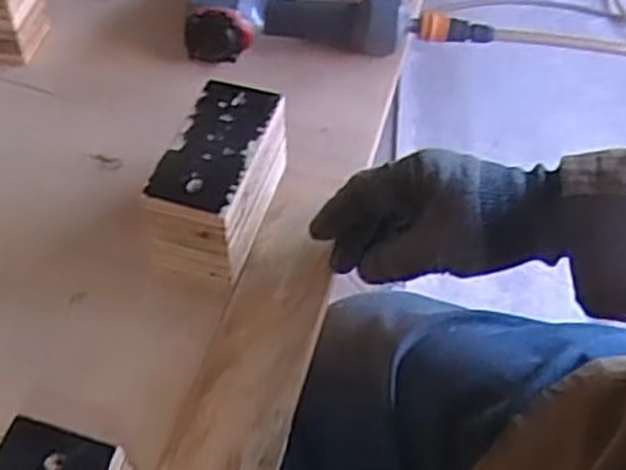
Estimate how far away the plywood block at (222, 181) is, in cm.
54.0
